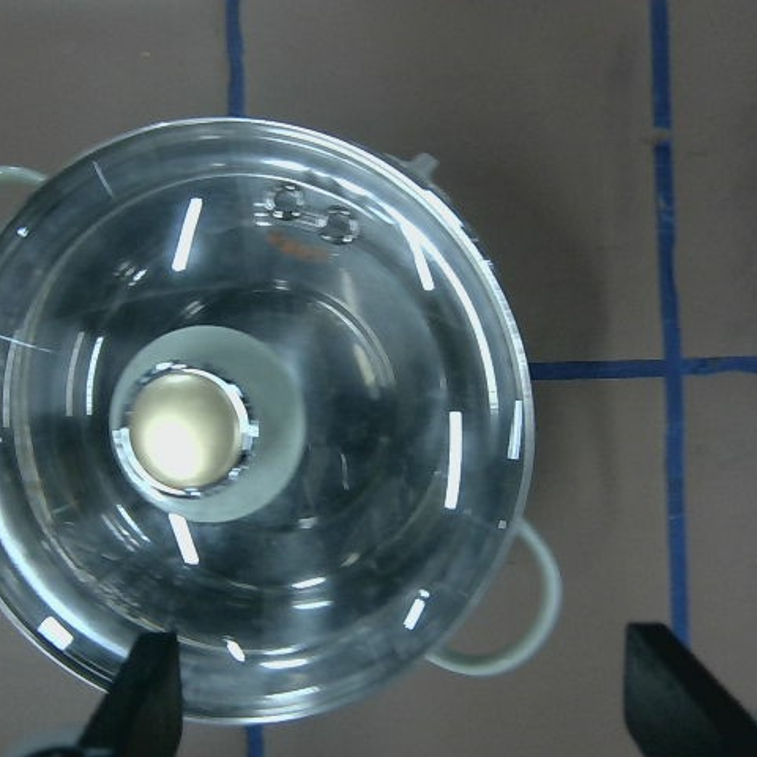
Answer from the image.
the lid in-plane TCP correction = 5 centimetres left and 4 centimetres up
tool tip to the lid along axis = 8 centimetres
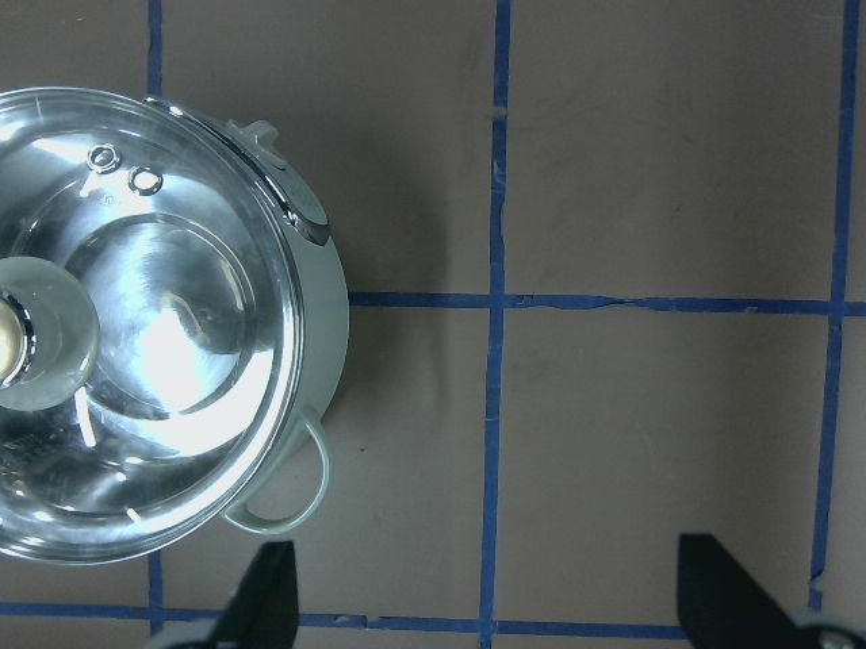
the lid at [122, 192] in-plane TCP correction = 19 centimetres left and 11 centimetres up
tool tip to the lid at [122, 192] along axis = 21 centimetres
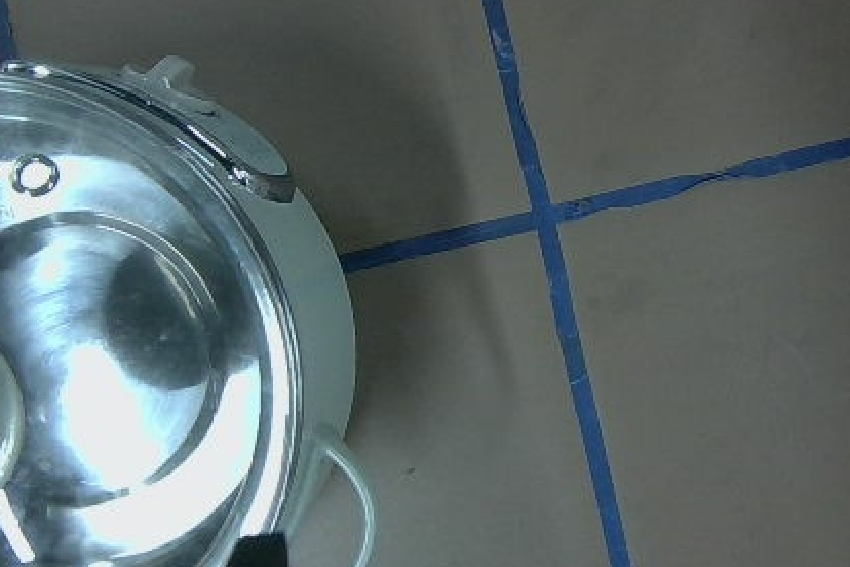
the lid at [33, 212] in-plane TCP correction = 21 centimetres left and 3 centimetres up
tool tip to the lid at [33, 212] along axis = 24 centimetres
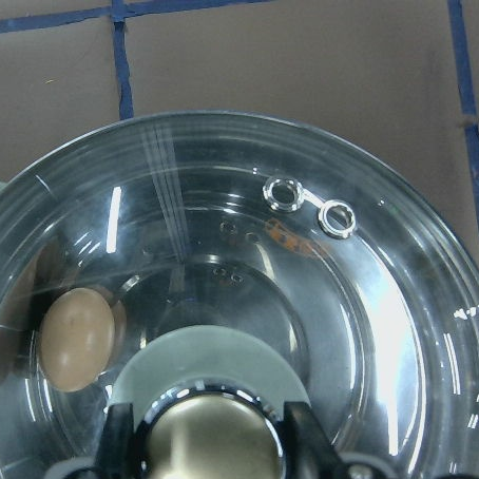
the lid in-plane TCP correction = 3 centimetres right and 6 centimetres up
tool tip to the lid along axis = 8 centimetres
